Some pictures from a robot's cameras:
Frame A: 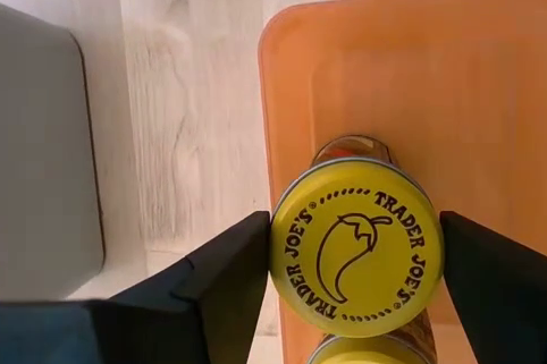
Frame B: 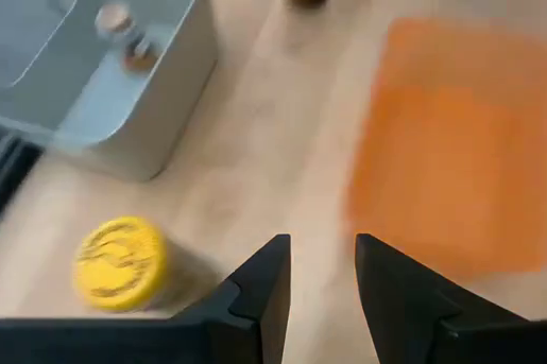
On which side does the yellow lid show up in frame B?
left
